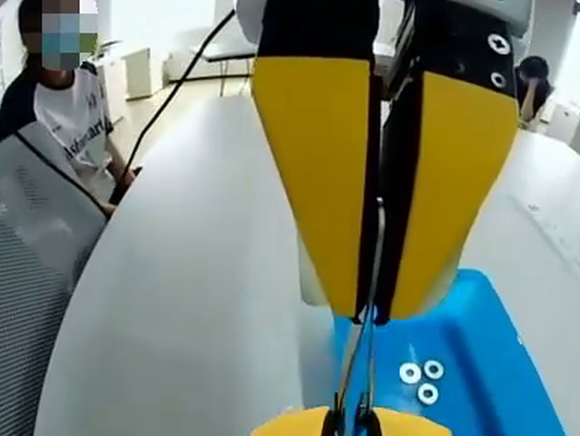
[request] Measure the straight-line distance from the container located at (502, 396) to pixel (107, 134). I need it in millimetres.
[reply] 1046mm
[request] camera to the container located at (502, 396) distance pls
I need it in millimetres.
[reply] 154mm
[request] Let me know whether pixel (107, 134) is farther from the camera than 500mm.
[reply] yes
[request] Which is further off, pixel (508, 95) or pixel (550, 185)?
[reply] pixel (550, 185)
[request] please estimate depth for pixel (203, 27)
I need it in millimetres.
[reply] 3594mm
